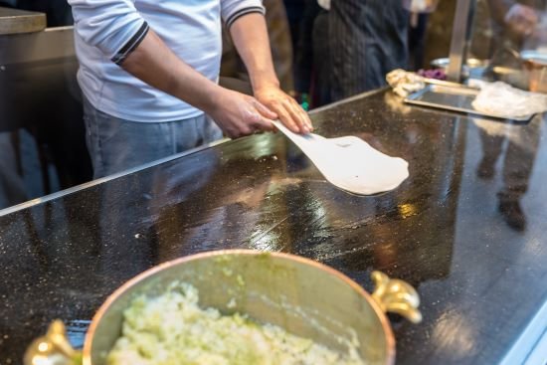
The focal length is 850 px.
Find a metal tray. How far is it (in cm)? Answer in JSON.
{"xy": [455, 100], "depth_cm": 269.1}
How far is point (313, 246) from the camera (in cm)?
177.0
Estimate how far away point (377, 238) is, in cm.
180.4
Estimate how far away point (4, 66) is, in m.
2.67
